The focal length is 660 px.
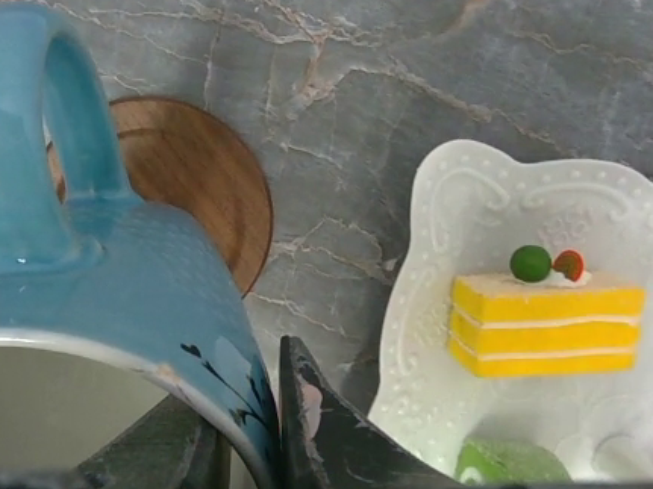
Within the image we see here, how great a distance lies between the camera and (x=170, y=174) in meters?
0.23

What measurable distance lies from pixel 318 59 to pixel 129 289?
0.538ft

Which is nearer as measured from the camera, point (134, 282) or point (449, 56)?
point (134, 282)

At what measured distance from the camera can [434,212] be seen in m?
0.24

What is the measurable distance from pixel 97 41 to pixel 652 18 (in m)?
0.21

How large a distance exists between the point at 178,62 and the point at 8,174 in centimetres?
15.8

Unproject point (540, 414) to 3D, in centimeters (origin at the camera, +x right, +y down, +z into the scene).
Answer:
(8.9, 7.1, 28.2)

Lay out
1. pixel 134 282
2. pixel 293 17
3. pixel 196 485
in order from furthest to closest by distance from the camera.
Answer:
1. pixel 293 17
2. pixel 134 282
3. pixel 196 485

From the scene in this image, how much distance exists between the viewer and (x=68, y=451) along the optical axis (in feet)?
0.43

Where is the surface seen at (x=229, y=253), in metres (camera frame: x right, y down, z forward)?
(-0.037, 0.004, 0.245)

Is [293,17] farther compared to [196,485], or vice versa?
[293,17]

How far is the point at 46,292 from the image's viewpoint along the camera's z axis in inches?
3.56

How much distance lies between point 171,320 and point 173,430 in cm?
1.8

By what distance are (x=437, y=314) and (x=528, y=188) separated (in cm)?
5.8

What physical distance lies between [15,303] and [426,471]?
0.06 metres

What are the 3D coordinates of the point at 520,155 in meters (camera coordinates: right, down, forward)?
(0.074, -0.034, 0.264)

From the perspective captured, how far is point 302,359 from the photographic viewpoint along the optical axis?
13.0cm

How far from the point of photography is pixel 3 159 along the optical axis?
0.277 feet

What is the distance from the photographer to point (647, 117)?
27.1 centimetres

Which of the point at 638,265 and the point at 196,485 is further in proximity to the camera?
the point at 638,265

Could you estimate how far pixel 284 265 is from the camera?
0.25 metres

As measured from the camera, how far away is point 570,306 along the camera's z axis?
24.4 centimetres

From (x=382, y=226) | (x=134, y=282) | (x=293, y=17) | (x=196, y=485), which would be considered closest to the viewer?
(x=196, y=485)
